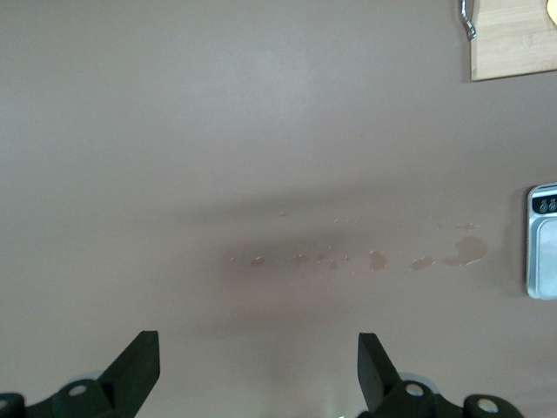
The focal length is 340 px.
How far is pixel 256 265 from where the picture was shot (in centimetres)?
58.8

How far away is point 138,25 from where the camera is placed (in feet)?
1.619

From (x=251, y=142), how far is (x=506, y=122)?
0.410 m

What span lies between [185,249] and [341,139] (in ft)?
1.046

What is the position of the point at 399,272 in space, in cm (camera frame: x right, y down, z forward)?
(21.0, 10.5, 59.6)

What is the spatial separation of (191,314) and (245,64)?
43.4 cm

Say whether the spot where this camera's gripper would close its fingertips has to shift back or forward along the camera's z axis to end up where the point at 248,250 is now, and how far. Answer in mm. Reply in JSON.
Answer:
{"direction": "forward", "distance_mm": 417}

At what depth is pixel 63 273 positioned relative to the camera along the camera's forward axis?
585 mm

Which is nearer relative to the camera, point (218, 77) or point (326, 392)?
point (218, 77)

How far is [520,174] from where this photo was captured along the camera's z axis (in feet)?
1.827

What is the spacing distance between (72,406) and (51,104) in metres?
0.561

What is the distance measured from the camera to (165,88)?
1.691ft

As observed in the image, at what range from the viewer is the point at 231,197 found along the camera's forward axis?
1.832 feet

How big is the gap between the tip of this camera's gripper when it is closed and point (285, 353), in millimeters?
510

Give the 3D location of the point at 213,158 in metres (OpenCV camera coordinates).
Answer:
(-0.109, -0.087, 0.543)

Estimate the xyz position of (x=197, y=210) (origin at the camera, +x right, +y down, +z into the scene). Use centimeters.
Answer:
(-14.0, -0.4, 56.3)

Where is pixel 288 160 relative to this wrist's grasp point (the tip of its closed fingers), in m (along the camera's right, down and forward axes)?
(0.022, -0.146, 0.381)

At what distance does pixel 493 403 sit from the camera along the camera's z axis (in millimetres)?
94

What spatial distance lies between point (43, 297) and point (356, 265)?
0.559m

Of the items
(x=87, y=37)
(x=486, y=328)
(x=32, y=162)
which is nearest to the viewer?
(x=87, y=37)

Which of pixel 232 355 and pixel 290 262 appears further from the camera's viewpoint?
pixel 232 355

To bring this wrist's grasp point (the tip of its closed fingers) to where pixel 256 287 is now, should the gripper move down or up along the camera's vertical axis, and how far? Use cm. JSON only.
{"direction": "down", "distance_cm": 7.1}

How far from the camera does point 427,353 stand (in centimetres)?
63.7

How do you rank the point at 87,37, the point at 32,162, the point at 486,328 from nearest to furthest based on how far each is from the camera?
the point at 87,37 → the point at 32,162 → the point at 486,328

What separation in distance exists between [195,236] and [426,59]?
464 millimetres

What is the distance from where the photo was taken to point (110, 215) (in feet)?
1.844
